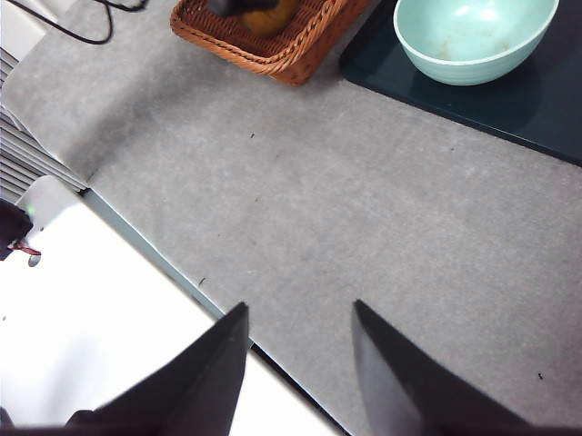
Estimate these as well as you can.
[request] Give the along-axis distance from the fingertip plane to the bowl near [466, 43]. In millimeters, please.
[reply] 301 mm.
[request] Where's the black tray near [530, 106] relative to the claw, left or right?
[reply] Right.
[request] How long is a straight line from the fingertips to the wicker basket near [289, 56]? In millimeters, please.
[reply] 296 mm.
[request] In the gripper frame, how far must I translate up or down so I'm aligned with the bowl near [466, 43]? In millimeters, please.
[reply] 84 mm up.
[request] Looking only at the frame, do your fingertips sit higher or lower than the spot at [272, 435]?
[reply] Higher.
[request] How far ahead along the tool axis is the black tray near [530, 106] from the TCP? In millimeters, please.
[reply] 235 mm.
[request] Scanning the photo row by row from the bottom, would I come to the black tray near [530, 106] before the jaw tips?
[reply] No.
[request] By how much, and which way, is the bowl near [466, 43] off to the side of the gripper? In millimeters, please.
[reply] 152 mm to the right.
